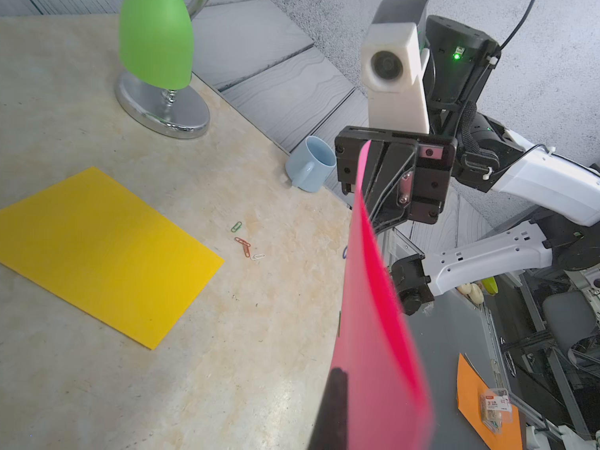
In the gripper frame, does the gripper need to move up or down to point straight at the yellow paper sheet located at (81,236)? To aim directly at the yellow paper sheet located at (81,236), the end effector must shift, in its own frame, down.
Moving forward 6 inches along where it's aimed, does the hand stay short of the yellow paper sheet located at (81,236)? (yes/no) Yes.
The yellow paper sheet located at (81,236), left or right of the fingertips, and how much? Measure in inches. Roughly 12.0 inches left for the yellow paper sheet located at (81,236).
